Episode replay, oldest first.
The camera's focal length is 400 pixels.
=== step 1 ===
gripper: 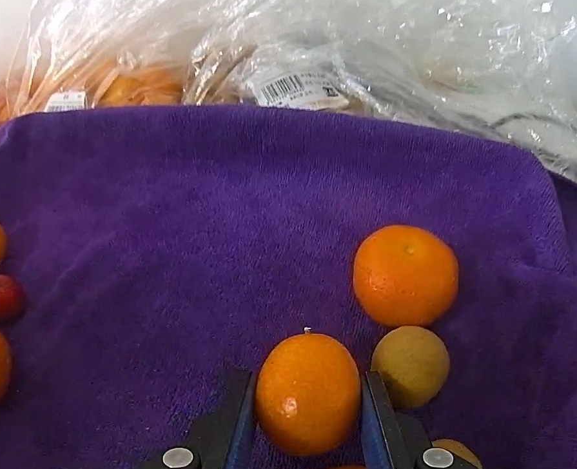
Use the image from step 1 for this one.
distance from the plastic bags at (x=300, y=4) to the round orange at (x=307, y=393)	23.9 centimeters.
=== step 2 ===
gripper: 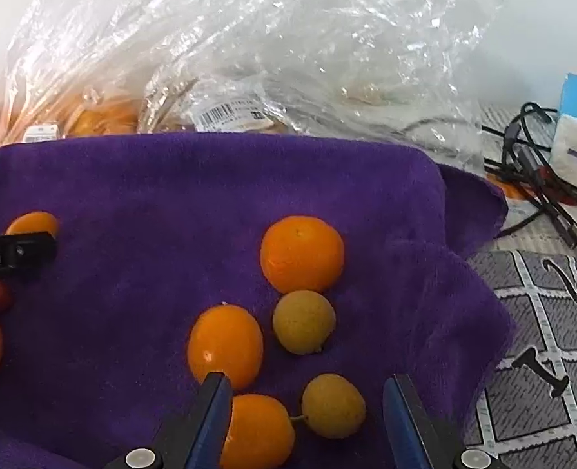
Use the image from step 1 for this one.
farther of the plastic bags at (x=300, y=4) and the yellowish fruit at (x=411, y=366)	The plastic bags.
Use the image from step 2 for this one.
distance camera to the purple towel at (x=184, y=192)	25.3 centimeters.
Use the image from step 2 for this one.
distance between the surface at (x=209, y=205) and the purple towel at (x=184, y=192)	2.3 centimeters.
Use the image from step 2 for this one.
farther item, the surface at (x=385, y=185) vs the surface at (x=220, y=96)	The surface at (x=220, y=96).
